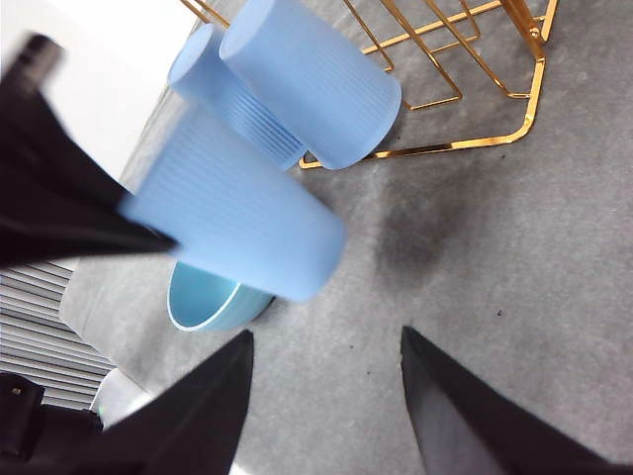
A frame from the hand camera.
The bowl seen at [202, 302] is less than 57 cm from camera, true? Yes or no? yes
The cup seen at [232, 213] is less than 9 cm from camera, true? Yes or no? no
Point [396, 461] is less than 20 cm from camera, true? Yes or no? no
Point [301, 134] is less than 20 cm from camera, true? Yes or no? no
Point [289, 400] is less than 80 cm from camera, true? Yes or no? yes
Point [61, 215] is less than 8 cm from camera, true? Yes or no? no
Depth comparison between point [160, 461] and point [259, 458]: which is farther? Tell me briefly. Looks like point [259, 458].
